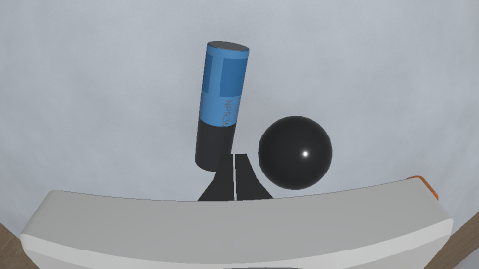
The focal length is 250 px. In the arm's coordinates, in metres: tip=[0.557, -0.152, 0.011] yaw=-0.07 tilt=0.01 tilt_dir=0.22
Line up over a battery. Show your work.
Battery: pixel (219, 101)
Spot straight below the gripper: (232, 132)
Offset right in the picture ≈ -0.006 m
Offset up in the picture ≈ 0.030 m
Picture right, in the arm's axes = (cos(yaw), sin(yaw)) = (cos(-0.07), sin(-0.07)) = (0.998, -0.070)
Picture up, in the arm's axes = (-sin(yaw), cos(yaw)) = (0.070, 0.998)
Move = offset right × picture right + offset up × picture up = -0.006 × (0.998, -0.070) + 0.030 × (0.070, 0.998) = (-0.004, 0.030) m
Target = tip + move = (0.557, -0.152) + (-0.004, 0.030) = (0.553, -0.122) m
Length of the move = √((-0.004)² + 0.030²) = 0.030 m
Lined up before the move (within 0.02 m)? 0.030 ≥ 0.02, so no
